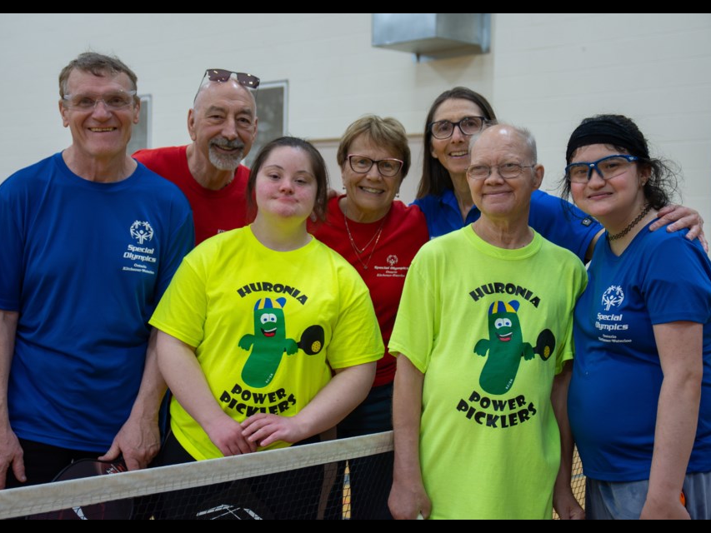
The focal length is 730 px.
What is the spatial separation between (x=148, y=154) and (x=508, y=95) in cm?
564

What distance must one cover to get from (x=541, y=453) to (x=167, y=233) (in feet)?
4.69

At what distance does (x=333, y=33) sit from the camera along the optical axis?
9512 millimetres

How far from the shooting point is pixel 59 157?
8.13 feet

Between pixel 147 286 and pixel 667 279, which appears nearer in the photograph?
pixel 667 279

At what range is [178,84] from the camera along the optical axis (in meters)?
11.0

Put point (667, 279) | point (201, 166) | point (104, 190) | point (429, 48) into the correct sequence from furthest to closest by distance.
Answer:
point (429, 48) → point (201, 166) → point (104, 190) → point (667, 279)

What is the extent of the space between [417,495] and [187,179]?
1622 mm

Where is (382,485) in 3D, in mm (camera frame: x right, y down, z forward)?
(88, 721, 2408)

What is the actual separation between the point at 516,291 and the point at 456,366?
29 cm

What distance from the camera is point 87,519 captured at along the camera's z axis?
1935 millimetres

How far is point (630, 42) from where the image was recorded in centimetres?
719

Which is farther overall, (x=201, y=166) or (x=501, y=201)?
(x=201, y=166)

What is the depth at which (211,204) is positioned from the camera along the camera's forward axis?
119 inches

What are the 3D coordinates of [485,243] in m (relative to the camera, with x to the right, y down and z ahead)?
(0.40, -0.07, 2.27)

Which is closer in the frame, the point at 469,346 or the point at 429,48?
the point at 469,346

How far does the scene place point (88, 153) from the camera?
2.45 m

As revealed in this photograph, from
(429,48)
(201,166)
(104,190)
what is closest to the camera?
(104,190)

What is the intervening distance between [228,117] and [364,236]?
0.77 m

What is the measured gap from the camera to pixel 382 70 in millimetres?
9014

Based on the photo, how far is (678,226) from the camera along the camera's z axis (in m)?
2.16

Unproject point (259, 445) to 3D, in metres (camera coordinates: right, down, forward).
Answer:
(-0.29, 0.55, 2.23)

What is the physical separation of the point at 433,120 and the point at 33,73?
12234mm
